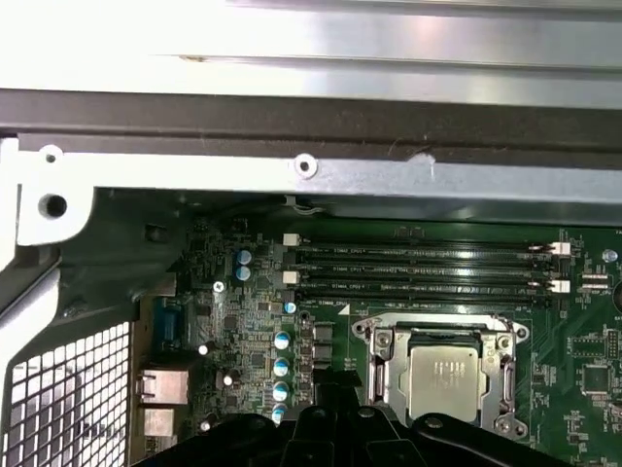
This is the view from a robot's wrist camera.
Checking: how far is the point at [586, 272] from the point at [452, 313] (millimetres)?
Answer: ~84 millimetres
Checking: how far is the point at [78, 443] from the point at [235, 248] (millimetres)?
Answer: ~116 millimetres
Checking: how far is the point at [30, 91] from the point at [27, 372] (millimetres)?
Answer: ~89 millimetres
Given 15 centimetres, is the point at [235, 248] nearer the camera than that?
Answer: No
